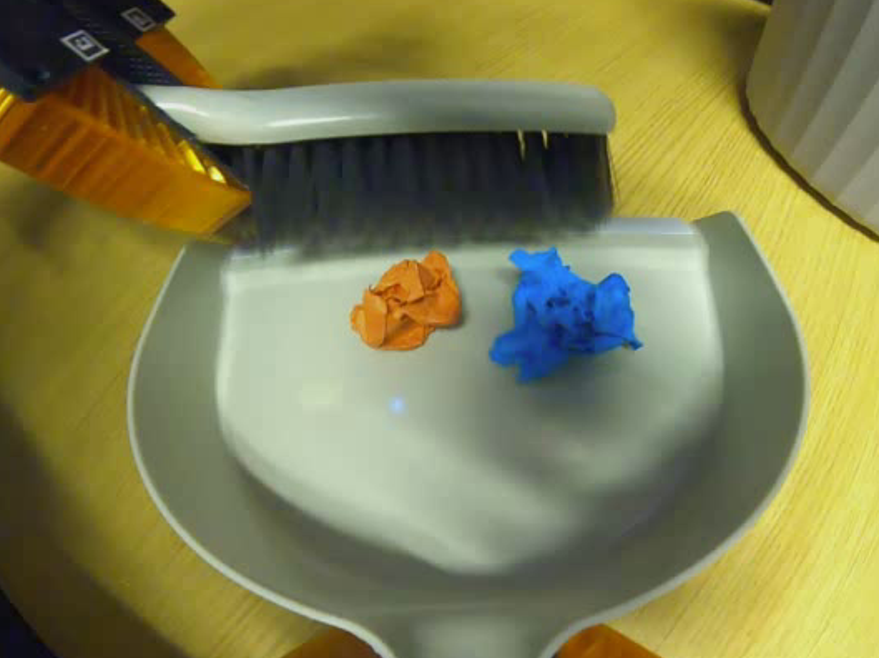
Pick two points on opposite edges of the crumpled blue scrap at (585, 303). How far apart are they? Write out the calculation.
True size ≈ 4.3 cm
Endpoints: (513, 318), (630, 295)
Size in pixels = √((630 - 513)² + (318 - 295)²) = 119 px
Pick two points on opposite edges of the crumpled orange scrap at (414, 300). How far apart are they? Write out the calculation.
True size ≈ 4.1 cm
Endpoints: (358, 334), (452, 278)
Size in pixels = √((452 - 358)² + (334 - 278)²) = 109 px
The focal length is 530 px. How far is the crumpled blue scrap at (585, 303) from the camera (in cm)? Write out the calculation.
Distance from the camera = focal length · true size / size in pixels = 530 · 4.3 / 119 = 19.2 cm
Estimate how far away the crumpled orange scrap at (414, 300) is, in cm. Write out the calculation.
Distance from the camera = focal length · true size / size in pixels = 530 · 4.1 / 109 = 19.9 cm
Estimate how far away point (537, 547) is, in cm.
16.2
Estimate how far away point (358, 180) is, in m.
0.165
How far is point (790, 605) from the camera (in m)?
0.167
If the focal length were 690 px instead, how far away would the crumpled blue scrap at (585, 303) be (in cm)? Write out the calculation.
Distance from the camera = focal length · true size / size in pixels = 690 · 4.3 / 119 = 24.9 cm
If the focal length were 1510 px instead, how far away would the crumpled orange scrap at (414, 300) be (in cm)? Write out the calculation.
Distance from the camera = focal length · true size / size in pixels = 1510 · 4.1 / 109 = 56.8 cm
